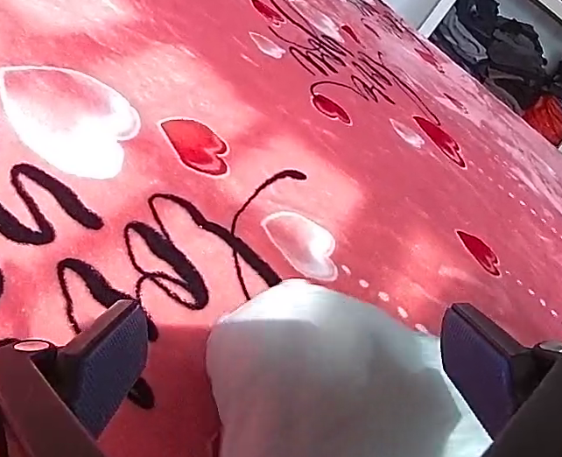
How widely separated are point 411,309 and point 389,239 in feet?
0.256

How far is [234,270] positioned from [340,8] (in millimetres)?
859

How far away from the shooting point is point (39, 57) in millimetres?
386

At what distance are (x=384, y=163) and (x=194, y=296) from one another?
0.342 metres

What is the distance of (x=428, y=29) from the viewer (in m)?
2.267

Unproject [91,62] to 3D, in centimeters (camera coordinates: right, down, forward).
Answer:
(-13.0, -11.1, 42.1)

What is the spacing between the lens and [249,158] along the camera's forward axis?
0.463 m

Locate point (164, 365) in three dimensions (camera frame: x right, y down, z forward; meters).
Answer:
(-0.048, 0.057, 0.263)

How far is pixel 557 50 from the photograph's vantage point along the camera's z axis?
7.924ft

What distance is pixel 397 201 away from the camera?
0.557 metres

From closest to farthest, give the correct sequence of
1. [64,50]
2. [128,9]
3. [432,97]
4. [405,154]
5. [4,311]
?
1. [4,311]
2. [64,50]
3. [128,9]
4. [405,154]
5. [432,97]

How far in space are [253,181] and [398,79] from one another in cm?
53.2

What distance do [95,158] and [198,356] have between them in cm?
13.3

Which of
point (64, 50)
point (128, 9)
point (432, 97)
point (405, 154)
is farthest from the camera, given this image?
point (432, 97)

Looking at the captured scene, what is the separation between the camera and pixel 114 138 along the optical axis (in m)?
0.373

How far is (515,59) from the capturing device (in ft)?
7.724

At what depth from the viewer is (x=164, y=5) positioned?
1.909 feet

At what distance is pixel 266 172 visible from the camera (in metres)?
0.461

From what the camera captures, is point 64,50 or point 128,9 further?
point 128,9

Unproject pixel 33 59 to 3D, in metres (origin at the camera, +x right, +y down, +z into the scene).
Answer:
(-0.156, -0.103, 0.379)

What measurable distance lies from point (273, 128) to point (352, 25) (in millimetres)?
561

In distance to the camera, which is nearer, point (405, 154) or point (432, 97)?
point (405, 154)

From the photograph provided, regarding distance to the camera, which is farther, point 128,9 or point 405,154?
point 405,154
